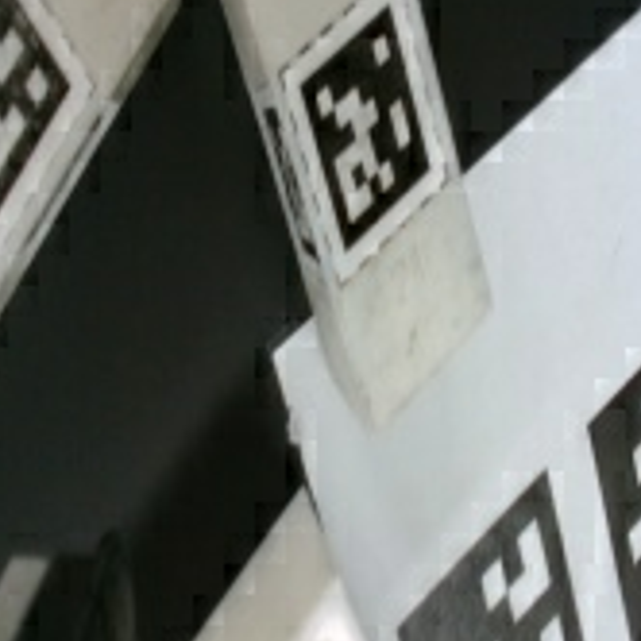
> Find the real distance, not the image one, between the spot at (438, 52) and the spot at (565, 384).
approximately 2.5 inches
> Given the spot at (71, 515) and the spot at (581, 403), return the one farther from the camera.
the spot at (581, 403)
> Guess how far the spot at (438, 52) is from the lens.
approximately 5.8 inches
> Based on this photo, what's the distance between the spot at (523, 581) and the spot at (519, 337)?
approximately 1.5 inches
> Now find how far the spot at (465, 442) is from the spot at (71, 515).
approximately 3.7 inches
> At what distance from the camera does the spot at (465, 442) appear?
approximately 6.2 inches
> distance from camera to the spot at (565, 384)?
approximately 6.4 inches
